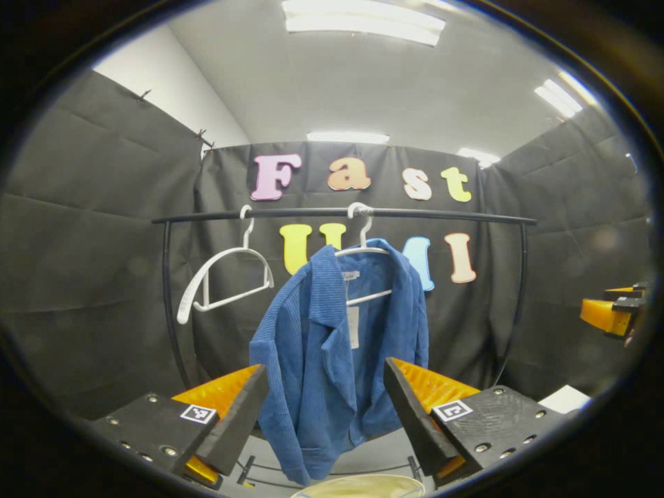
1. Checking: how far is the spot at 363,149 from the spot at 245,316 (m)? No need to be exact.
It's about 1.29 meters.
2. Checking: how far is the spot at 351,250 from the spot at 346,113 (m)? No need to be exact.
It's about 2.62 meters.
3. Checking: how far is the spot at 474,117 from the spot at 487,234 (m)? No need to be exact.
It's about 2.14 meters.
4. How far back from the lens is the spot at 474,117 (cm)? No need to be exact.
Approximately 188 centimeters.
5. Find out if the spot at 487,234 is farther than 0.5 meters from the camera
yes
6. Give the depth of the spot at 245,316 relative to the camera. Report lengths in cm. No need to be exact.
I'd say 93 centimeters.
